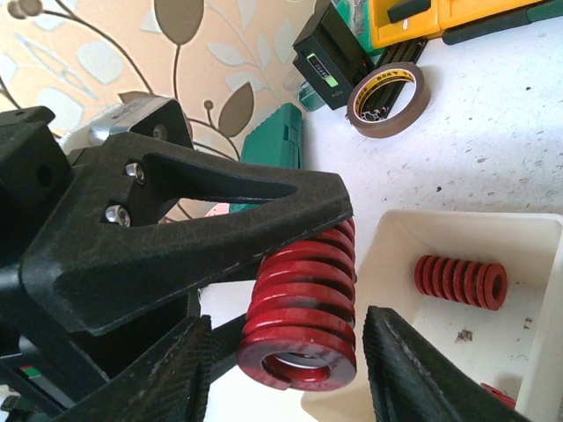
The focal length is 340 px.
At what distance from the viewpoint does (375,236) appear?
23.7 centimetres

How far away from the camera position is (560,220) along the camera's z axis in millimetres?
163

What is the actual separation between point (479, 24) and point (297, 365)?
453mm

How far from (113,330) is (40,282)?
22 millimetres

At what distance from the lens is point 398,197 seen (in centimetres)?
34.6

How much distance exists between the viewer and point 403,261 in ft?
0.809

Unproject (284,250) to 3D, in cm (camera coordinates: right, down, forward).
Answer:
(0.2, 1.2, 10.1)

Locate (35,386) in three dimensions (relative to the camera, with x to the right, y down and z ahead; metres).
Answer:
(-0.069, 0.050, 0.096)

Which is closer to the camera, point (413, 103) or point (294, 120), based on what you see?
point (413, 103)

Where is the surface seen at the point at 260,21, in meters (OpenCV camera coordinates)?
(-0.034, -0.350, 0.631)

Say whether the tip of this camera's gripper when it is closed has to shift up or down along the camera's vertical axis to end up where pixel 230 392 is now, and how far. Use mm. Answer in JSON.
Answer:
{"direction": "down", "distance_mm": 157}

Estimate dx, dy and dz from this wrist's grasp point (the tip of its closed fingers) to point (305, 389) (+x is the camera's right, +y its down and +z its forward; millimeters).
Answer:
(7, 18, 2)

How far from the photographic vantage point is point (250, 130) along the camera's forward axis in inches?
26.15

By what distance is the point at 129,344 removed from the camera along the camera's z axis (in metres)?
0.098

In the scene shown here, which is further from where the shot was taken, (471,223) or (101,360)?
(471,223)

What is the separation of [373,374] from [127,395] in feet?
0.159

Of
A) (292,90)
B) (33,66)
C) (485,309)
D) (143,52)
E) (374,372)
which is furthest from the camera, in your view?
(292,90)

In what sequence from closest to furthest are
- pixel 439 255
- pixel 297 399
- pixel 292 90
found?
pixel 439 255
pixel 297 399
pixel 292 90

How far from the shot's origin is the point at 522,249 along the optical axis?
19.7 centimetres

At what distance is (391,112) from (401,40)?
0.411 ft

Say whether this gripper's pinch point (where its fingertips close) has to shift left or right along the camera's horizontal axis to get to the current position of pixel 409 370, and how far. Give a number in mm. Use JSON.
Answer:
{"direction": "right", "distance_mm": 23}

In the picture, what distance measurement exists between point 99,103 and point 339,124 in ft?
1.241

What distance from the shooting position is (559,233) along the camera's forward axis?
6.66 inches

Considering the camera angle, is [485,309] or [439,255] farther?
[439,255]

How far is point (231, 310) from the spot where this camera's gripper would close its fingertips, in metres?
0.358

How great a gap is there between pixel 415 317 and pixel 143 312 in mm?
226

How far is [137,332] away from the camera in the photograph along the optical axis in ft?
0.332
